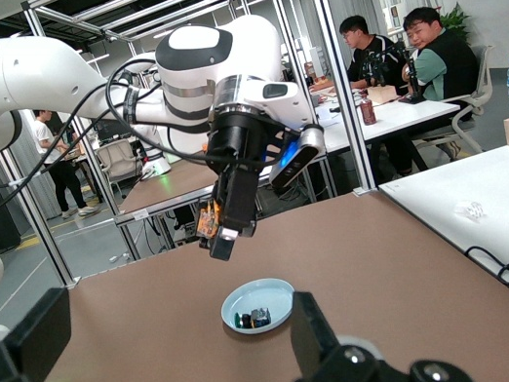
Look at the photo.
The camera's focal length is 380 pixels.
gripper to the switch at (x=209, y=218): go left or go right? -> Right!
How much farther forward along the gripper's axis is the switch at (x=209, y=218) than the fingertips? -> Approximately 294 millimetres.
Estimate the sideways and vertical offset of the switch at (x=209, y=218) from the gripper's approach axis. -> Right 14 millimetres, down 45 millimetres.
